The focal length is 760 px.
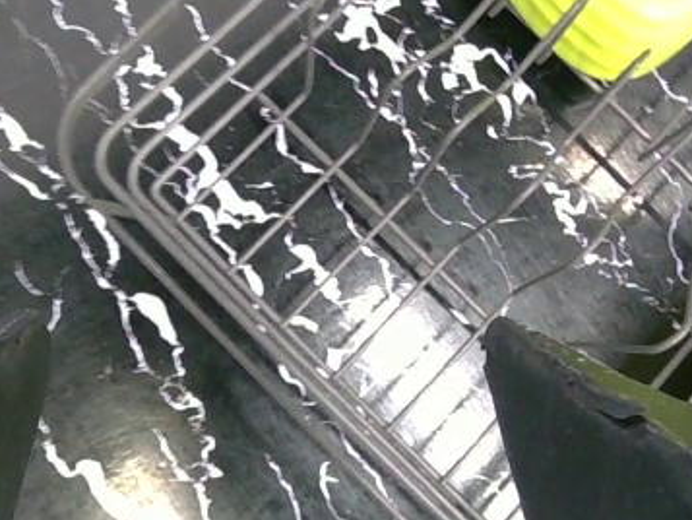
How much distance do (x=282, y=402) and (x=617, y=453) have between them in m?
0.235

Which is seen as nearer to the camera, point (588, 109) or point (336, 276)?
point (336, 276)

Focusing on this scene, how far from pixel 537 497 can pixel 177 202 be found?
0.233 meters

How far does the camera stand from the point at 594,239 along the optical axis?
35.4 cm

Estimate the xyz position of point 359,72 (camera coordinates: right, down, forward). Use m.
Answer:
(0.006, -0.085, 0.344)

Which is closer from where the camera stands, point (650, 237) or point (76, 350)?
point (76, 350)

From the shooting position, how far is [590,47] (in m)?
0.321

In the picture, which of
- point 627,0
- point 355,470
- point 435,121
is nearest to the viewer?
point 627,0

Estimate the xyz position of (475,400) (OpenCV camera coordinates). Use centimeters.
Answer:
(5.6, 6.2, 34.1)

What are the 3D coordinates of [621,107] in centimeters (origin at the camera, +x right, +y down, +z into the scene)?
(12.8, -7.2, 36.4)

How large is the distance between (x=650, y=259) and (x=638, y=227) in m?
0.015

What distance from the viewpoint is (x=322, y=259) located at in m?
0.334

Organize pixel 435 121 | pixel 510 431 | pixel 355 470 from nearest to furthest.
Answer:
pixel 510 431
pixel 355 470
pixel 435 121

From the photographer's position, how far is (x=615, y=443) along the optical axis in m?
0.100

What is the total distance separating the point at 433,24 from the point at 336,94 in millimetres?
57

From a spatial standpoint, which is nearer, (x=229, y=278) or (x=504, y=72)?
(x=229, y=278)

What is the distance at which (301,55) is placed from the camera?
34.0 cm

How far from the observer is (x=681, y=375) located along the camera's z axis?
0.359m

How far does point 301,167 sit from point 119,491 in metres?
0.159

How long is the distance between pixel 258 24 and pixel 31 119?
0.359ft

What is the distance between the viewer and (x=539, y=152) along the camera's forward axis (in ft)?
1.167

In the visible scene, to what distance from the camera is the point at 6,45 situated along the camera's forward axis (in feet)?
1.039

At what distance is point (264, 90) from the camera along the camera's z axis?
33.6 centimetres
